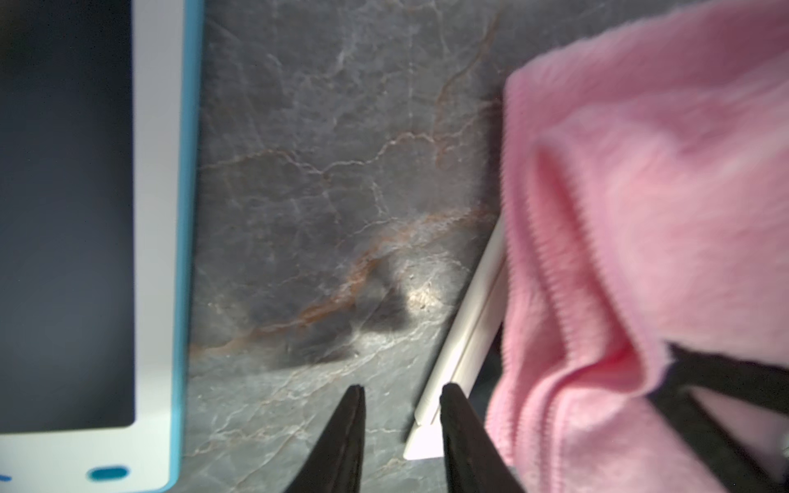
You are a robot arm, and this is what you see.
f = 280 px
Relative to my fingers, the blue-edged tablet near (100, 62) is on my left.
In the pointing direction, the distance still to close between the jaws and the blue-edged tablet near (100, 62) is 0.01 m.
